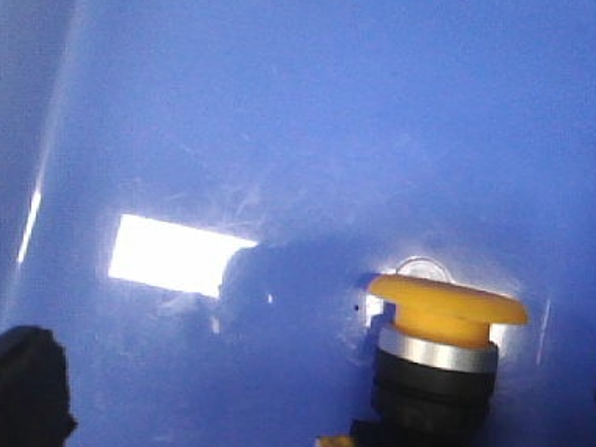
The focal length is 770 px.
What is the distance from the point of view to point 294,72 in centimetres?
20.2

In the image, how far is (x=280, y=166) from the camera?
0.201m

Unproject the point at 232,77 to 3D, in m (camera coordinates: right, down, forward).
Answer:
(-0.017, -0.038, 0.203)

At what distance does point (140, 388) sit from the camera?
0.197 meters

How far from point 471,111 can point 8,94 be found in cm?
11.4

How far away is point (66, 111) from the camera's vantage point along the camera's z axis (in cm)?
20.0

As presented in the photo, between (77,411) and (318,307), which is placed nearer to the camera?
(77,411)

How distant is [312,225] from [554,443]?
0.083m

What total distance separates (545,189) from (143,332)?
0.359 feet

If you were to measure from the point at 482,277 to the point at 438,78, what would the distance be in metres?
0.053

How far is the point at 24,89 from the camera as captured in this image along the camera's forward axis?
0.187 m

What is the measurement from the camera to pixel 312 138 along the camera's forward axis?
20.1 centimetres

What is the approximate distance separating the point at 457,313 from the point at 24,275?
0.351ft

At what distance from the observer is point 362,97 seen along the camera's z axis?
0.201 m

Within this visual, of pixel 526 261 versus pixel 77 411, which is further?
pixel 526 261

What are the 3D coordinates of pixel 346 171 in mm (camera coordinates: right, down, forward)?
(13, -14, 200)

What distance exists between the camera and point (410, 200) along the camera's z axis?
0.199 m

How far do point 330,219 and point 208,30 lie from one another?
0.195ft

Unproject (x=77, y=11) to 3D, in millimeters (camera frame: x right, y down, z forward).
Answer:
(-56, -54, 198)

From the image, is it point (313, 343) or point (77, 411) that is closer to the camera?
point (77, 411)

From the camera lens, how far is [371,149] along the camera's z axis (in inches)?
7.86
